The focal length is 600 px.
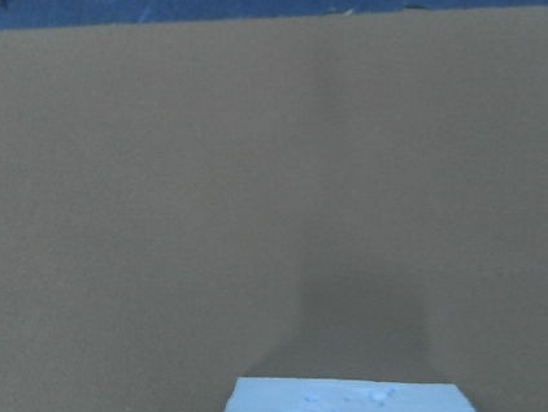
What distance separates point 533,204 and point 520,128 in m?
0.023

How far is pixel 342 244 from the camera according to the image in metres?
0.175

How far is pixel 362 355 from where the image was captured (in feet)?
0.576

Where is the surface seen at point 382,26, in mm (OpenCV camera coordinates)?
(32, -53, 173)

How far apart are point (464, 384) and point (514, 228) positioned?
47 millimetres

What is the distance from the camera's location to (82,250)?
0.181m

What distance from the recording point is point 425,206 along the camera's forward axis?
174mm

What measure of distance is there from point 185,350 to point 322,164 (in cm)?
6.7

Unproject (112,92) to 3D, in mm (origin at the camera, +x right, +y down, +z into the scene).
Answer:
(-47, -33, 180)

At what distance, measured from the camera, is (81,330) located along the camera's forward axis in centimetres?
18.1

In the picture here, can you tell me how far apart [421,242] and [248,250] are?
5.0cm

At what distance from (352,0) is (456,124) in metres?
0.047

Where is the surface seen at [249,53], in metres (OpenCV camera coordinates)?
(-0.007, -0.045, 0.176)

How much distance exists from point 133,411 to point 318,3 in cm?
13.0

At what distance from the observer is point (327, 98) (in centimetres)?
17.5

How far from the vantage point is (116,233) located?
180 millimetres

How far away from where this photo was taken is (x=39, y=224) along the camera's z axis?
18.2 centimetres

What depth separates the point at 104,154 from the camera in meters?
0.180
